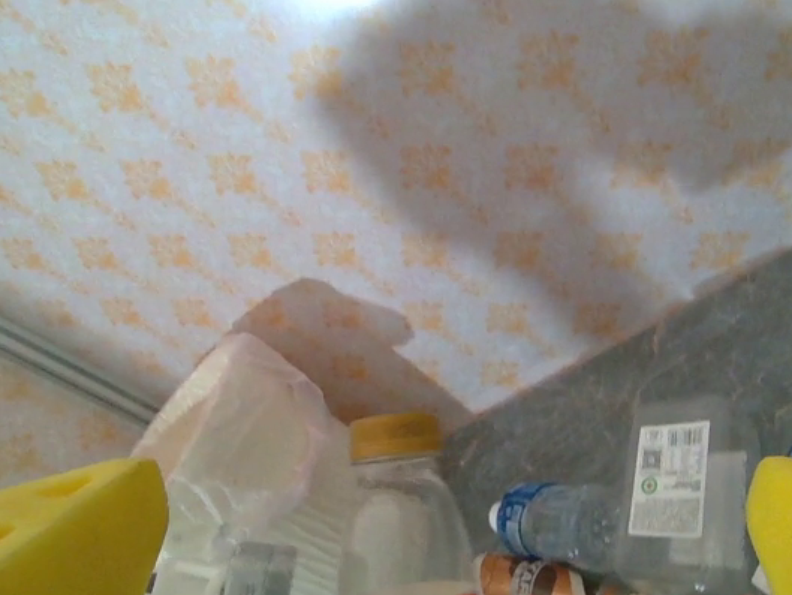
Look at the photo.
The arm's lateral step to align the jaws with the white label @ (666, 508) is 0.150m right.
The white label @ (666, 508) lies ahead of the gripper tips, along the gripper axis, by 0.228m.
For the arm to point straight at the white label @ (666, 508), its up/down shift in the gripper's own frame is 0.265m down.
